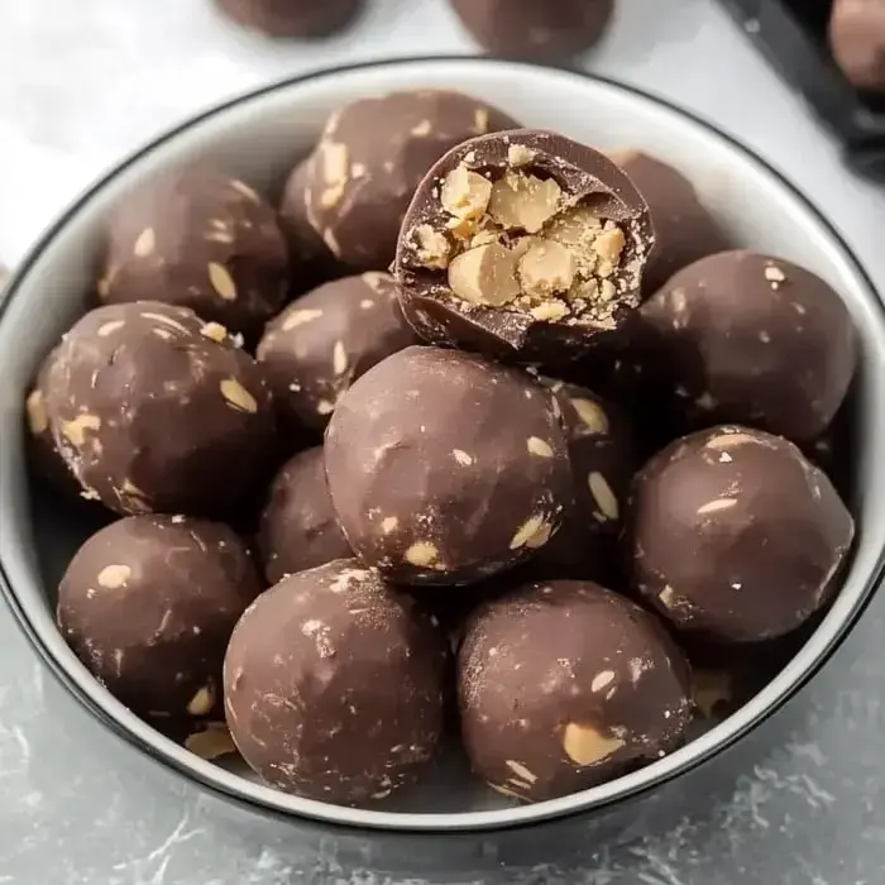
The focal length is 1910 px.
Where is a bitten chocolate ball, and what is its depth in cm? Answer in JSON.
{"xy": [524, 249], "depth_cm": 25.3}
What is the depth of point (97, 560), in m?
0.261
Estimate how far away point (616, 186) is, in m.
0.249
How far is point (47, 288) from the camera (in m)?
0.283
